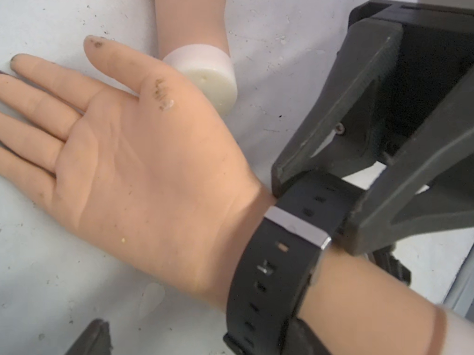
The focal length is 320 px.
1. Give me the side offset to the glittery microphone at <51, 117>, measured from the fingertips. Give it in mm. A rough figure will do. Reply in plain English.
I don't see the glittery microphone anywhere in the frame.
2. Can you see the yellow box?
No
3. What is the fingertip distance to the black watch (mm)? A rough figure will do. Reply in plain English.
Something like 27 mm.
